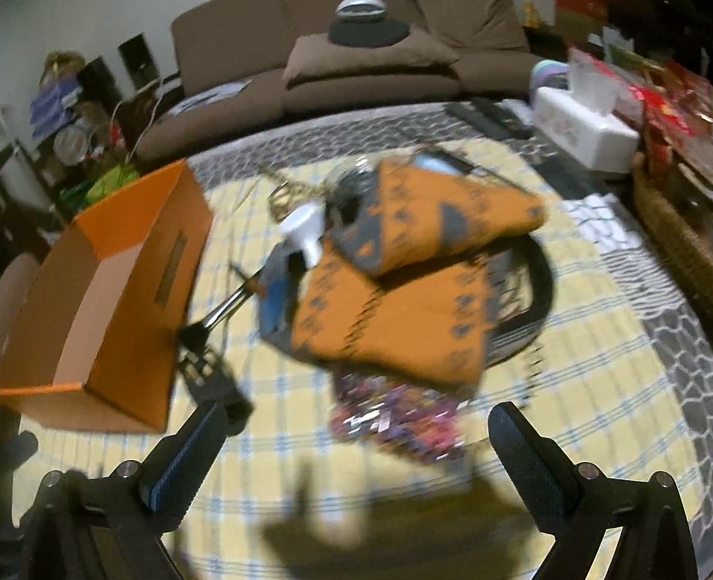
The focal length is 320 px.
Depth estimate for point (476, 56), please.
Roughly 93.7 centimetres.

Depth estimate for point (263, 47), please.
Roughly 114.2 centimetres.

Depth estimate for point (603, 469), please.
Roughly 14.4 centimetres.

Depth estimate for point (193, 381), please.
Roughly 22.1 centimetres.

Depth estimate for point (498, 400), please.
Roughly 19.8 centimetres.

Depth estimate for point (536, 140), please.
Roughly 41.7 centimetres.

